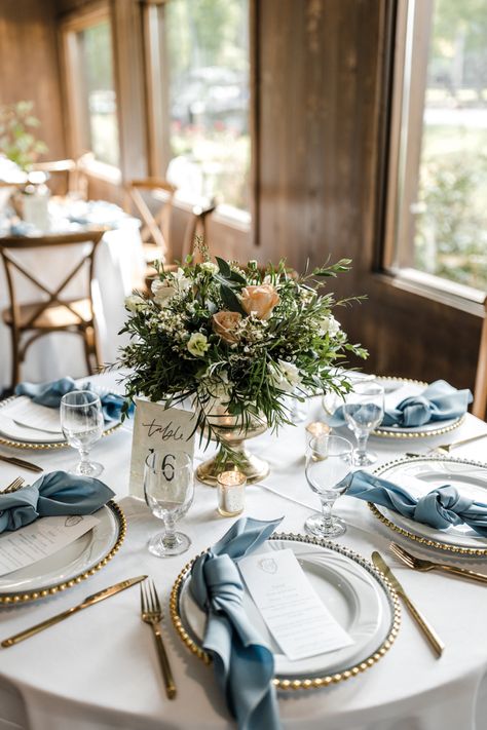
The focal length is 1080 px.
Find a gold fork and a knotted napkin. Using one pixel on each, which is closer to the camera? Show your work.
Gold fork: at (154, 622), depth ~ 154.9 cm
Knotted napkin: at (420, 407), depth ~ 212.2 cm
Depths: 154.9 < 212.2
Closer: gold fork
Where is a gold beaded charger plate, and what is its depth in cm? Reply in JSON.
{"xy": [337, 593], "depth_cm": 159.6}
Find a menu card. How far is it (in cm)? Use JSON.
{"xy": [291, 606], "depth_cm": 156.1}
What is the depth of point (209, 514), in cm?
183.2
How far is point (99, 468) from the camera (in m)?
1.993
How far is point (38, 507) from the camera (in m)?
1.778
